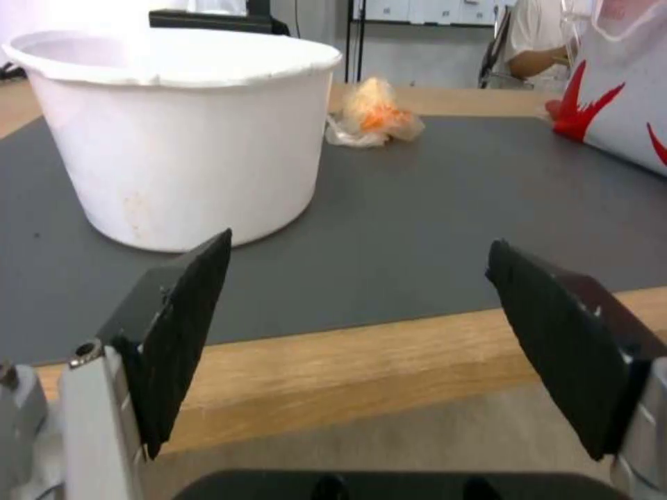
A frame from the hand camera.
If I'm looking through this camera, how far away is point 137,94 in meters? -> 0.187 m.
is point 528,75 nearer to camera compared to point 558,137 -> No.
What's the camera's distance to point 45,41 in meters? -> 0.258 m.
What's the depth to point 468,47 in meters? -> 2.983 m.
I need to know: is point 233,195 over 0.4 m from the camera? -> No.
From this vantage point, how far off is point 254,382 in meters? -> 0.165 m.
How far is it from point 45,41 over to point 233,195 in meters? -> 0.178 m.
